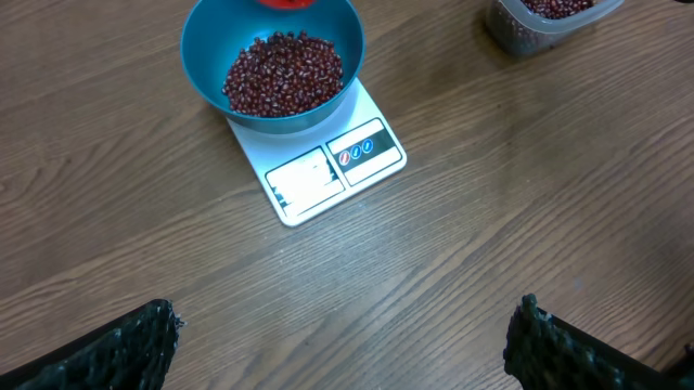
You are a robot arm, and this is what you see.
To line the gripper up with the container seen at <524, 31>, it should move 0.201 meters to the right and 0.065 meters up.
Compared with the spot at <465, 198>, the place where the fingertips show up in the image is lower.
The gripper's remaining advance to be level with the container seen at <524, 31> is 0.372 meters.
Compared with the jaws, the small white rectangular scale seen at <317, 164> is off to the left.
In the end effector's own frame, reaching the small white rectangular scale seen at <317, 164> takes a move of 0.033 meters to the left, 0.062 meters down and 0.280 meters forward.
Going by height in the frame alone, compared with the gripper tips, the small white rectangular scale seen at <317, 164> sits higher.
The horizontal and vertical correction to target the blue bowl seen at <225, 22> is 0.126 meters to the left and 0.074 meters up.
